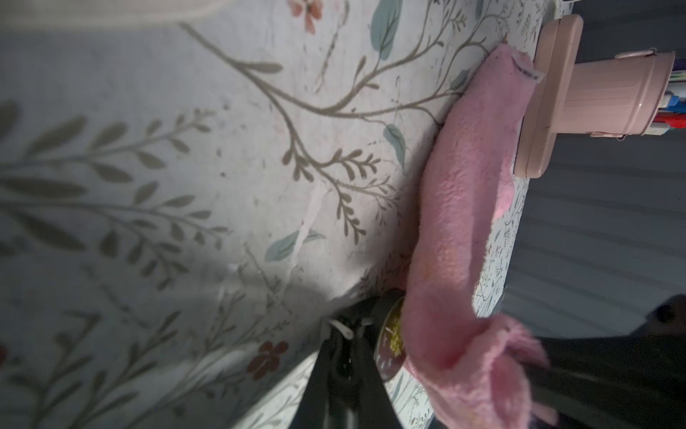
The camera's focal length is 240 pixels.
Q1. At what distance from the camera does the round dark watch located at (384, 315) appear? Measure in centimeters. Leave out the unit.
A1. 10.9

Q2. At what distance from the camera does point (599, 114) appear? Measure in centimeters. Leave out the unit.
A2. 32.4

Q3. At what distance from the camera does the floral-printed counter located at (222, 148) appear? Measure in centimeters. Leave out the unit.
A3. 5.8

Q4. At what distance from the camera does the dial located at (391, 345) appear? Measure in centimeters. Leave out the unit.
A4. 11.2

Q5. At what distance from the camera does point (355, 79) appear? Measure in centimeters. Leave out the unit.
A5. 8.4

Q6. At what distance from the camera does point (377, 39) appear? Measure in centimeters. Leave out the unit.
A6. 8.7

